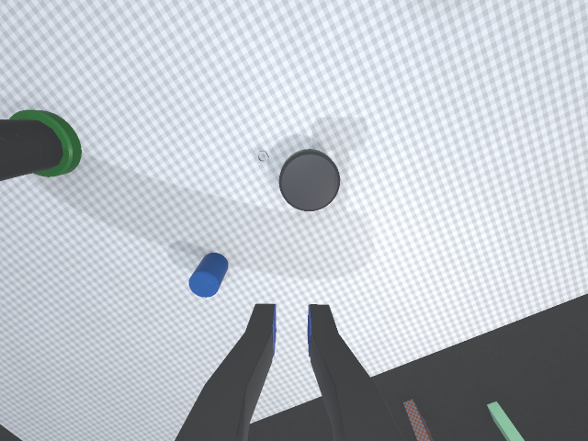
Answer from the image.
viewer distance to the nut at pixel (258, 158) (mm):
394
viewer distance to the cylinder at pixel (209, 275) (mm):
400
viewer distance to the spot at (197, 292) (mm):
411
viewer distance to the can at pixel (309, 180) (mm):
377
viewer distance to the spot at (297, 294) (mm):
482
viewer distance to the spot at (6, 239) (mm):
450
